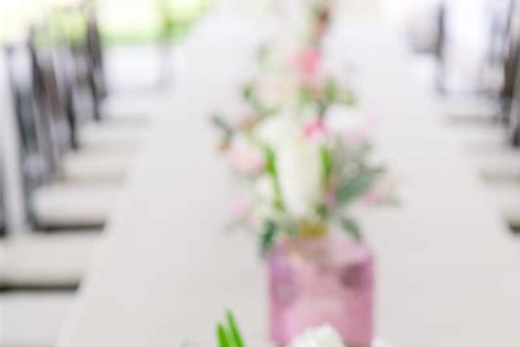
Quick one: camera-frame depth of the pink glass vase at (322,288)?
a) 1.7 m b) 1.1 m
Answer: a) 1.7 m
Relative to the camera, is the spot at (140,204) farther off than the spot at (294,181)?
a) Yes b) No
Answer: a) Yes
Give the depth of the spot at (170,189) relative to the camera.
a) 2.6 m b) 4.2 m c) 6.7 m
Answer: a) 2.6 m
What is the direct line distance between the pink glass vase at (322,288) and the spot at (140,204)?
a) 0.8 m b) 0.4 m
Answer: a) 0.8 m
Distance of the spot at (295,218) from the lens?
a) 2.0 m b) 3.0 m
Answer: a) 2.0 m
